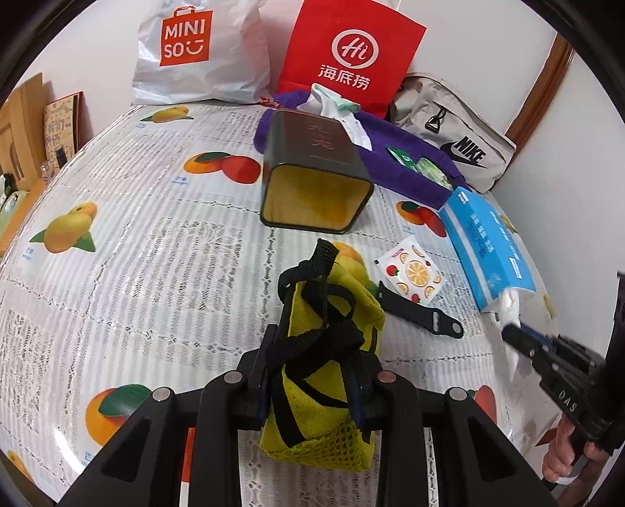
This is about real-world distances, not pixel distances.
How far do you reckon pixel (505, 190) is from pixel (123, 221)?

I get 95.3 cm.

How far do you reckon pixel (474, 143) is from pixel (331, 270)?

I get 52.7 cm.

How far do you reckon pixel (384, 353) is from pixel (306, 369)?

I get 8.7 cm.

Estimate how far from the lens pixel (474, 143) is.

The depth is 38.1 cm.

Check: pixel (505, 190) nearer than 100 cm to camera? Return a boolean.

True

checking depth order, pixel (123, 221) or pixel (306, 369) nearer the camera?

Pixel (306, 369) is nearer.

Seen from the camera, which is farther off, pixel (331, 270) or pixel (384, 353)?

The farther one is pixel (384, 353).

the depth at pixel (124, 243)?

Depth: 14.4 cm.

